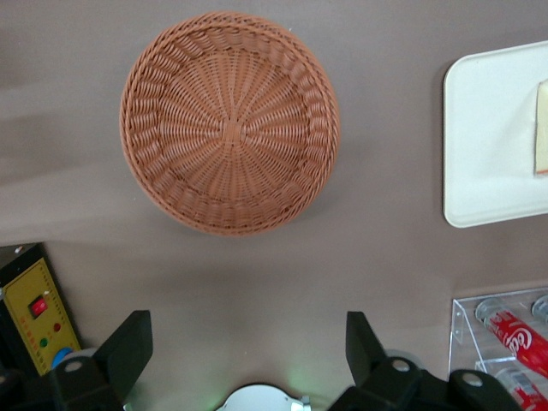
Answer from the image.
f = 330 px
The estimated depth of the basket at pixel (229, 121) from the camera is 476 mm.
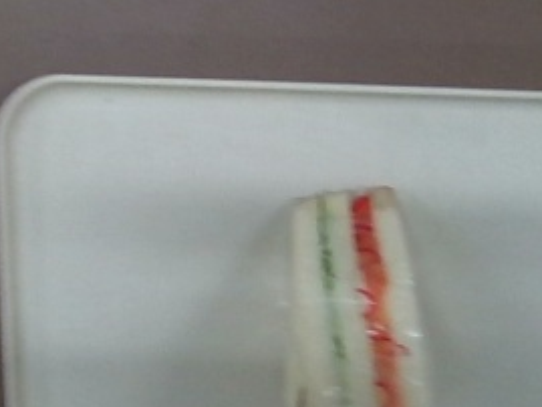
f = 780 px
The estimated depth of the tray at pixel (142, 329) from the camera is 398 mm.
